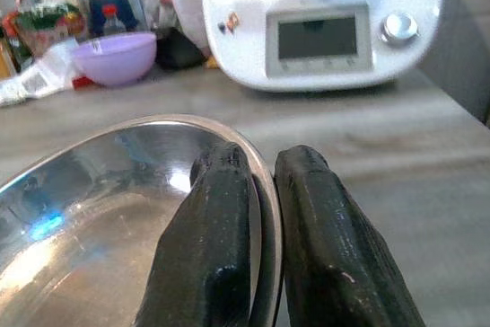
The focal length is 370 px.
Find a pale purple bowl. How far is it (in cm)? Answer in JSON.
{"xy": [124, 51], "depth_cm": 53.5}
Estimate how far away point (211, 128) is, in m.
0.145
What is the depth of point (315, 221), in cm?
6.7
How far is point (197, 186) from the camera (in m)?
0.079
